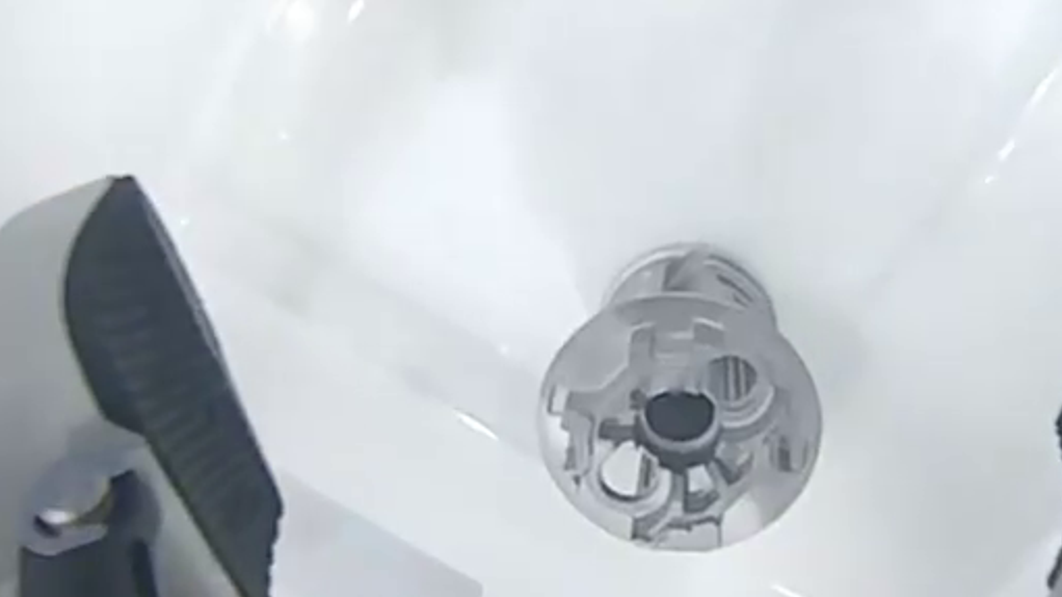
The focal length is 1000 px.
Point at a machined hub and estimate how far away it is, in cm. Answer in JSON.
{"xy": [674, 406], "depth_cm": 18.5}
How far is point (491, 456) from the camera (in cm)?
26.0
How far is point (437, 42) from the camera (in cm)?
23.1
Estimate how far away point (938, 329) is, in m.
0.239
